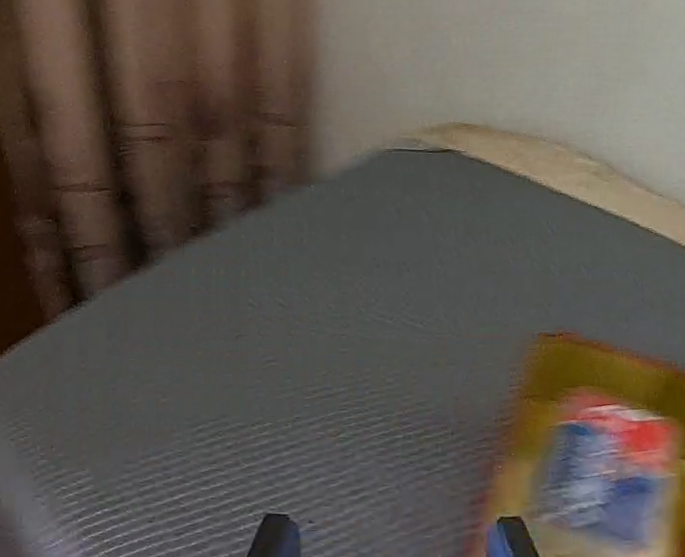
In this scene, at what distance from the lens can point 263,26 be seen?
2.417 ft

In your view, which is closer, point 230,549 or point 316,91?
point 230,549

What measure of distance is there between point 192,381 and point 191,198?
1.743ft

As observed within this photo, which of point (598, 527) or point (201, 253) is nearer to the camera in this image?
point (598, 527)

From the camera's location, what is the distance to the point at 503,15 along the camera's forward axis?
1.914 feet

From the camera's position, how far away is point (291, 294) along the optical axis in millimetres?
381

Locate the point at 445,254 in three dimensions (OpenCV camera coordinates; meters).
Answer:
(0.074, -0.018, 0.422)

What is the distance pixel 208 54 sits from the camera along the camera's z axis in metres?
0.712

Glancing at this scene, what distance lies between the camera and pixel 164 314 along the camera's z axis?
1.195ft

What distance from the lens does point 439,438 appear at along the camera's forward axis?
283 mm

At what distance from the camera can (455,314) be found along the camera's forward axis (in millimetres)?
365

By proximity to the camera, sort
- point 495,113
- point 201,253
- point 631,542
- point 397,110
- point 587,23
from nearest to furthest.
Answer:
1. point 631,542
2. point 201,253
3. point 587,23
4. point 495,113
5. point 397,110

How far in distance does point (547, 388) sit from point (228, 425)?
15.7 cm

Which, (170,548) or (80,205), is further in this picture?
(80,205)

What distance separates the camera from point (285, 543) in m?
0.106

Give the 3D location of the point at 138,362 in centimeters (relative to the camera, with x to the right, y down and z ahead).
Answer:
(-11.9, 4.5, 32.8)

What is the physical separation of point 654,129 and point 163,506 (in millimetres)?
542

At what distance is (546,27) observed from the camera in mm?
556

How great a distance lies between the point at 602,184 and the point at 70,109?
1.884 ft

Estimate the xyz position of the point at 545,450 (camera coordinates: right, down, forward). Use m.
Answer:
(0.086, 0.072, 0.232)

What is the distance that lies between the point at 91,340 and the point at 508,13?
51.5 centimetres

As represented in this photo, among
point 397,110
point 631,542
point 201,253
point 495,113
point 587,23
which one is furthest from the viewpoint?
point 397,110

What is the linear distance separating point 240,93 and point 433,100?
258 mm
